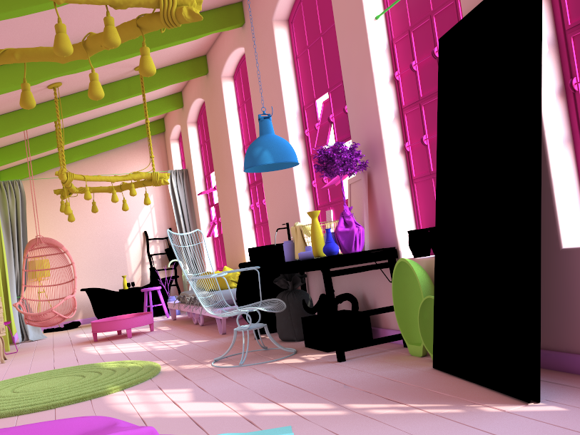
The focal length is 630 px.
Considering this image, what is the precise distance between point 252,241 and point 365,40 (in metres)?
4.57

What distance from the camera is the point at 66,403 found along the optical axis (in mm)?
4651

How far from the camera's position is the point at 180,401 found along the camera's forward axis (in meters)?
4.26

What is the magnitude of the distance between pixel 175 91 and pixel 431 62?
7635mm

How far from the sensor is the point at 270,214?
8012 millimetres

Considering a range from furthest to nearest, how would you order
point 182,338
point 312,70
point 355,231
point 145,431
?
point 182,338 → point 312,70 → point 355,231 → point 145,431

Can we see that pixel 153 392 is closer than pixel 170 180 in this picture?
Yes

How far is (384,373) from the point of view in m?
4.21

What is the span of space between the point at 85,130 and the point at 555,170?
928cm

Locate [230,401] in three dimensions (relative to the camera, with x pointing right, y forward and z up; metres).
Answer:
(-0.38, 4.03, -1.18)

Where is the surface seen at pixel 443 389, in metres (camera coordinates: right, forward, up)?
(0.87, 3.55, -0.97)

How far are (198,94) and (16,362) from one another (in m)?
5.14

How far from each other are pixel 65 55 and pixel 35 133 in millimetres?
7911

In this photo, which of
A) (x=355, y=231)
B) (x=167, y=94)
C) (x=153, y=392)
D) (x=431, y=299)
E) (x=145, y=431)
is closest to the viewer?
(x=145, y=431)

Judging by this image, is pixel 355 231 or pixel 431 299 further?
pixel 355 231

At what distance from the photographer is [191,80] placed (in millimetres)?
11058

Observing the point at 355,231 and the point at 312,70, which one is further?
the point at 312,70

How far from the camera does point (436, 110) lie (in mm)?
4828

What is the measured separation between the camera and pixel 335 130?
6485mm

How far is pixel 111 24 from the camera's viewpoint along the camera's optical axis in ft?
11.7

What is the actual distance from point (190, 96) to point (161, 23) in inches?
302

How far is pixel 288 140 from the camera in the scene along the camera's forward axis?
281 inches

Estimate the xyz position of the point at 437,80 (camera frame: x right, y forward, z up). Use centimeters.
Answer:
(112, 478, 103)
